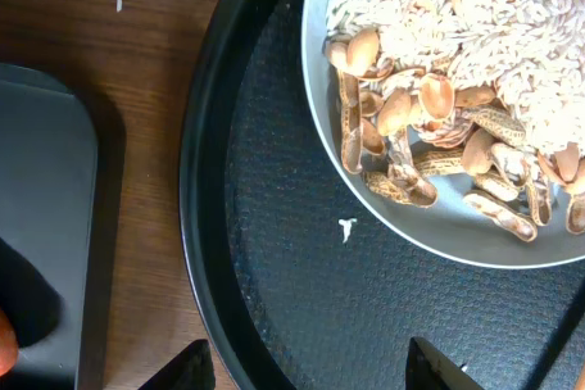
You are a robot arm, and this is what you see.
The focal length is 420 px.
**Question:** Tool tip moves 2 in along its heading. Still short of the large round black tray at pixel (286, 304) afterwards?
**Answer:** yes

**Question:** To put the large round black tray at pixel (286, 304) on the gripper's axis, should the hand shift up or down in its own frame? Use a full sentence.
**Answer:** To aim directly at the large round black tray at pixel (286, 304), the end effector must shift, in its own frame, down.

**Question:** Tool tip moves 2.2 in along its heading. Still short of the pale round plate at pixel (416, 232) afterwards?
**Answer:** yes

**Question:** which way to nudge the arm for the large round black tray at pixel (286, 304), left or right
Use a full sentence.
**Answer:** In this image, the large round black tray at pixel (286, 304) sits on the gripper's left.

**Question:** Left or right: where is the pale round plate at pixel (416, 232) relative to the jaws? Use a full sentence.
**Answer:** Compared with the jaws, the pale round plate at pixel (416, 232) is off to the right.

